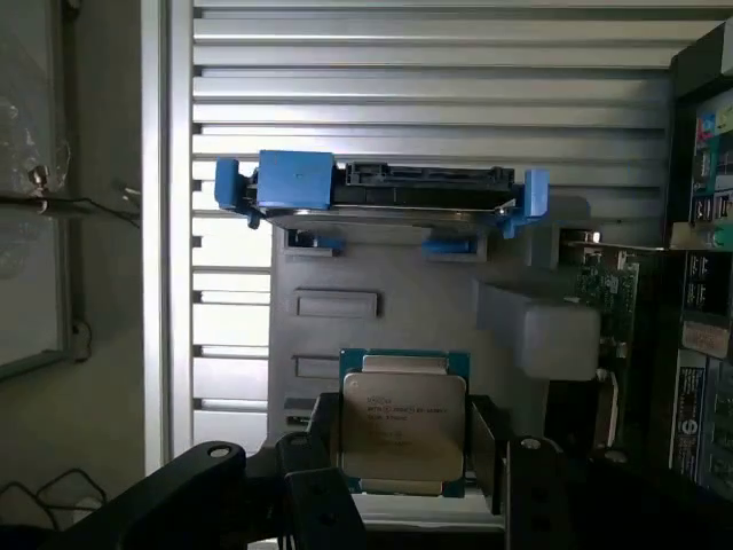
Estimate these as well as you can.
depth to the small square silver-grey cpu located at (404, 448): 138 millimeters.
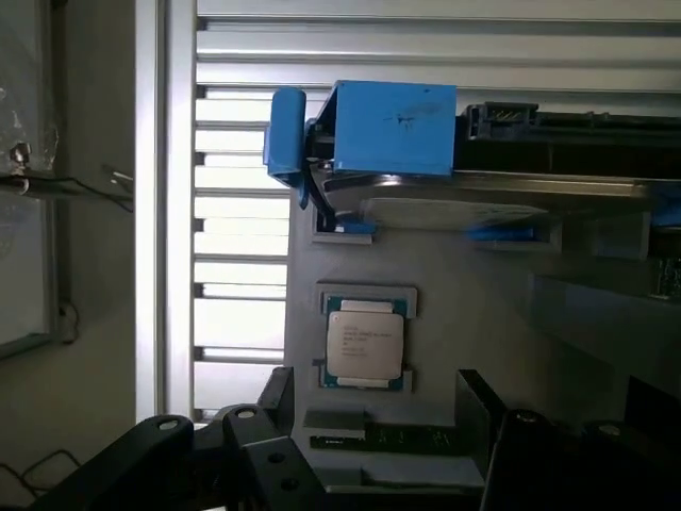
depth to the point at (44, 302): 1008 millimeters.
